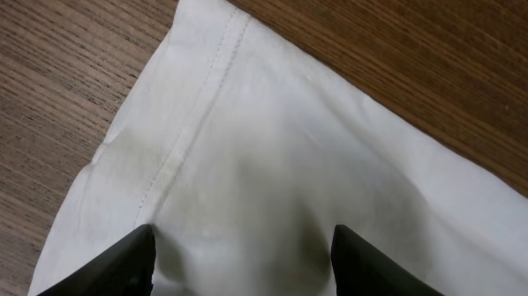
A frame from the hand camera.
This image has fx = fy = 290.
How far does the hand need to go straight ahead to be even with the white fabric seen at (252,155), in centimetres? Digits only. 2.7
